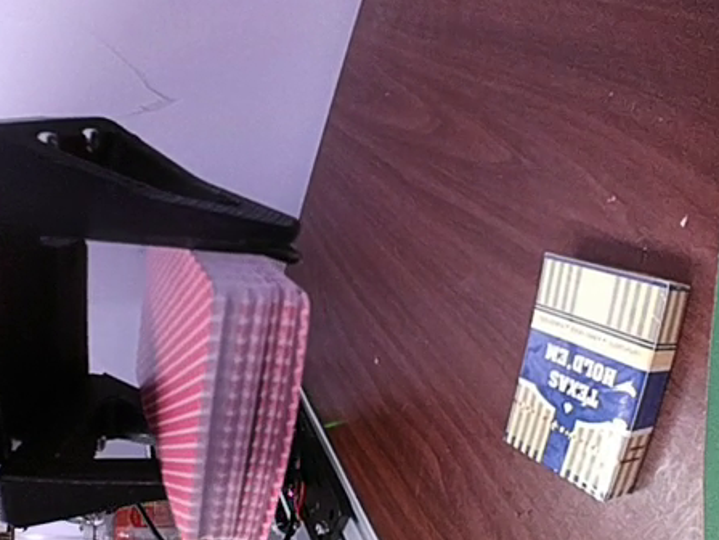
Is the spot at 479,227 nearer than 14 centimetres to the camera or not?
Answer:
no
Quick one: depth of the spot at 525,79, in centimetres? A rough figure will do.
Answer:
about 28 centimetres
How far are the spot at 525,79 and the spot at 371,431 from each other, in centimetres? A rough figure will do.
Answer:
about 26 centimetres
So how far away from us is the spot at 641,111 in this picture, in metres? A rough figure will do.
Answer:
about 0.21 metres
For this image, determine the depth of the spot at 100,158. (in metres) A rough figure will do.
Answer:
about 0.14 metres
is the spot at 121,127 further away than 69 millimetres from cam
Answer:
yes
